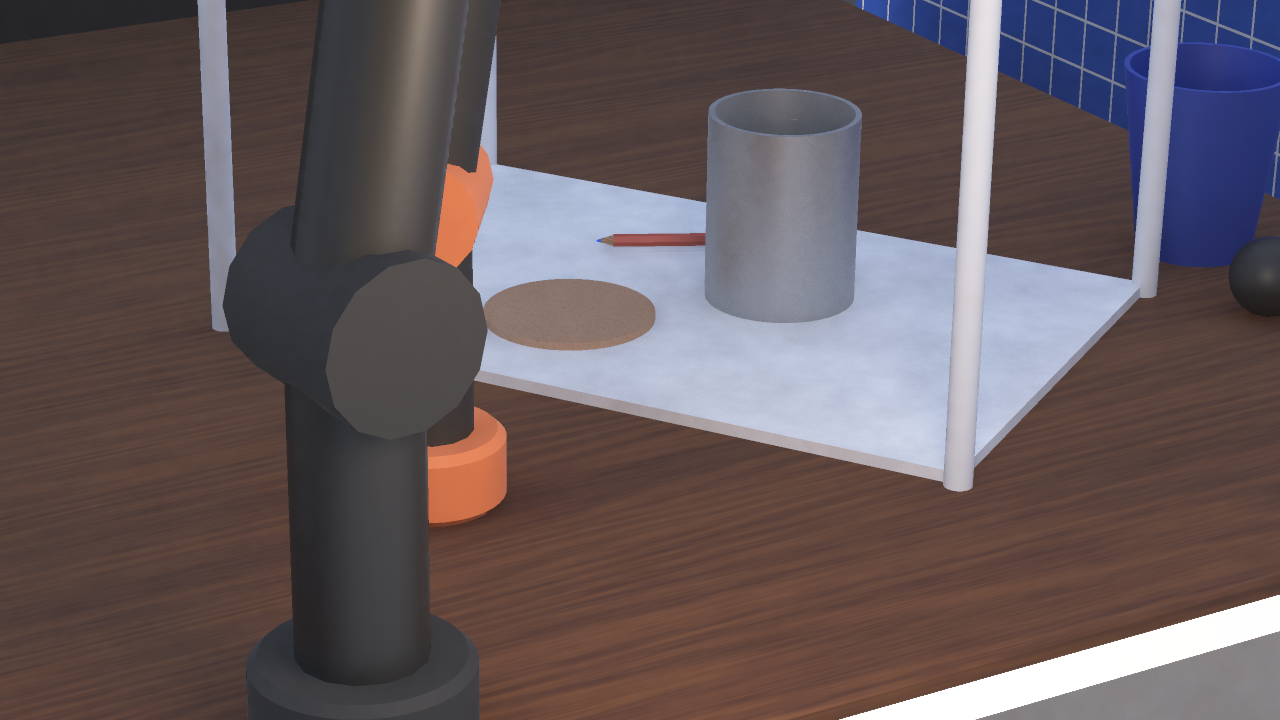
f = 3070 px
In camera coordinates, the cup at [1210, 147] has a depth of 1.66 meters.
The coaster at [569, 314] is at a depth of 1.60 meters.
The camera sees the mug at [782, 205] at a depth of 1.58 meters.
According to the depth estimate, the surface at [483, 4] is 1.31 meters from the camera.
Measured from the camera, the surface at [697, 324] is 1.60 meters away.
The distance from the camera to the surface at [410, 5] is 1.09 meters.
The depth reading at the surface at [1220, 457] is 1.47 meters.
